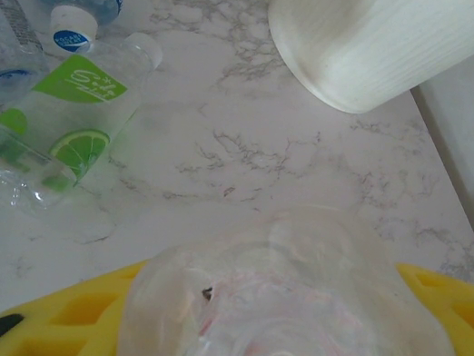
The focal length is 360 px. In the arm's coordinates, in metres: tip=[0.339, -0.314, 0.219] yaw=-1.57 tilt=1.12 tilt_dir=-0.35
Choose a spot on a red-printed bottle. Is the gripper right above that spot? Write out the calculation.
Red-printed bottle: pixel (283, 317)
Spot straight below the gripper: (112, 323)
Error right in the image ≈ -0.018 m (measured in the arm's xy plane; from this camera angle, the point appears right of the landing spot)
Error up in the image ≈ -0.012 m
Image right, in the arm's axes = (cos(yaw), sin(yaw)) = (cos(-1.57), sin(-1.57)) = (0.001, -1.000)
Image up, in the arm's axes = (-sin(yaw), cos(yaw)) = (1.000, 0.001)
Move = error right * image right + error up * image up = -0.018 * (0.001, -1.000) + (-0.012) * (1.000, 0.001) = (-0.012, 0.018) m
Target = tip + move = (0.339, -0.314) + (-0.012, 0.018) = (0.327, -0.296) m
Length of the move = sqrt((-0.012)^2 + 0.018^2) = 0.022 m
Lined up (within 0.02 m)? 0.022 >= 0.02, so no
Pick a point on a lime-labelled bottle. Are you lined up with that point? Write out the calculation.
Lime-labelled bottle: pixel (79, 103)
Spot straight below the gripper: (112, 323)
Error right in the image ≈ -0.062 m
Error up in the image ≈ 0.124 m
Image right, in the arm's axes = (cos(yaw), sin(yaw)) = (cos(-1.57), sin(-1.57)) = (0.001, -1.000)
Image up, in the arm's axes = (-sin(yaw), cos(yaw)) = (1.000, 0.001)
Move = error right * image right + error up * image up = -0.062 * (0.001, -1.000) + 0.124 * (1.000, 0.001) = (0.124, 0.062) m
Target = tip + move = (0.339, -0.314) + (0.124, 0.062) = (0.463, -0.252) m
Length of the move = sqrt(0.124^2 + 0.062^2) = 0.139 m
Lined up (within 0.02 m)? 0.139 >= 0.02, so no
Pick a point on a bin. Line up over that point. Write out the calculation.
Bin: pixel (383, 35)
Spot straight below the gripper: (112, 323)
Error right in the image ≈ 0.169 m
Error up in the image ≈ 0.273 m
Image right, in the arm's axes = (cos(yaw), sin(yaw)) = (cos(-1.57), sin(-1.57)) = (0.001, -1.000)
Image up, in the arm's axes = (-sin(yaw), cos(yaw)) = (1.000, 0.001)
Move = error right * image right + error up * image up = 0.169 * (0.001, -1.000) + 0.273 * (1.000, 0.001) = (0.273, -0.169) m
Target = tip + move = (0.339, -0.314) + (0.273, -0.169) = (0.612, -0.483) m
Length of the move = sqrt(0.273^2 + (-0.169)^2) = 0.321 m
Lined up before moving (within 0.02 m)? 0.321 >= 0.02, so no
